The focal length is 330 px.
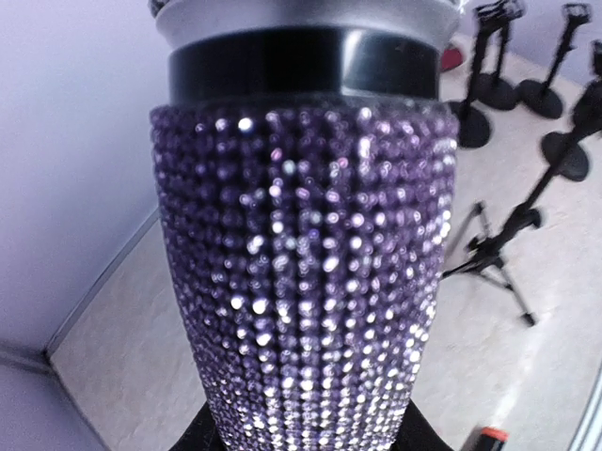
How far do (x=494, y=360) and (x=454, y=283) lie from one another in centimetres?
11.5

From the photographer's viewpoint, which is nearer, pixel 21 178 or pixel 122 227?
pixel 21 178

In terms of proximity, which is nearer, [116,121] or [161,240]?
[116,121]

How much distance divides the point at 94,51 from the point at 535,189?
0.51m

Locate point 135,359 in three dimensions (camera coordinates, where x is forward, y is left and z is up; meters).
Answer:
(0.409, 0.238, -0.190)

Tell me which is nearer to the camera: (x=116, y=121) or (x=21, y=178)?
(x=21, y=178)

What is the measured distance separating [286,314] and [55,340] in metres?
0.61

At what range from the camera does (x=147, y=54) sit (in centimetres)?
38.9

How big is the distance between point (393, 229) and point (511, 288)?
0.43m

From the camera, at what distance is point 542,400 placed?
0.985 feet

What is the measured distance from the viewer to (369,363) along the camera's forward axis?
0.05 meters

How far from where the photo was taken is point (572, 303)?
349 millimetres

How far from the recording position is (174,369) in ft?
1.30

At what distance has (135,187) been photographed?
49.1cm

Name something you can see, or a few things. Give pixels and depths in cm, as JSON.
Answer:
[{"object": "microphone", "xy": [302, 282], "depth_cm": 4.6}]

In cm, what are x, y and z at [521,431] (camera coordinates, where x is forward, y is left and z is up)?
(28.8, -26.7, -25.0)

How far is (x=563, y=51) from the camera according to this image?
1.359ft

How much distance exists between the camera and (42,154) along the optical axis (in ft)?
1.08
